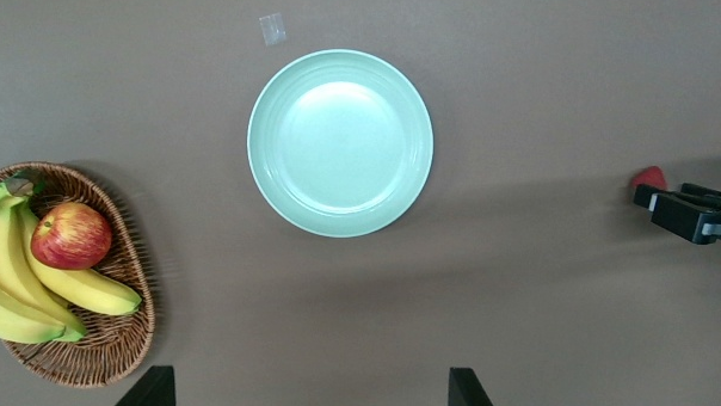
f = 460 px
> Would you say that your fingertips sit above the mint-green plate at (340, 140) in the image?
no
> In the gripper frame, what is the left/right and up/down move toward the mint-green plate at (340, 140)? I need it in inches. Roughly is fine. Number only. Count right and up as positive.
[+0, +4]
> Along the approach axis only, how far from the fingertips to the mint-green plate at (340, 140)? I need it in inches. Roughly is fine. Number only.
14
